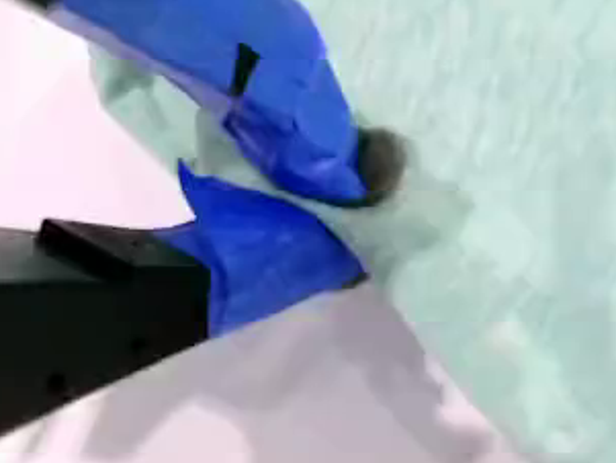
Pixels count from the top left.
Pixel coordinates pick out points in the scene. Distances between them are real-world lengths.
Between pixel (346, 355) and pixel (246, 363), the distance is 2.1 centimetres.
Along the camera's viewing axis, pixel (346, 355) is 14.4 centimetres out.
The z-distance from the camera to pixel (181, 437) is 16.1 centimetres.
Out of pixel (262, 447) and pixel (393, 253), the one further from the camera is pixel (262, 447).
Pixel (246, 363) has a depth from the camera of 15.6 centimetres.
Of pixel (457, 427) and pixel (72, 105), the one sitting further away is pixel (72, 105).
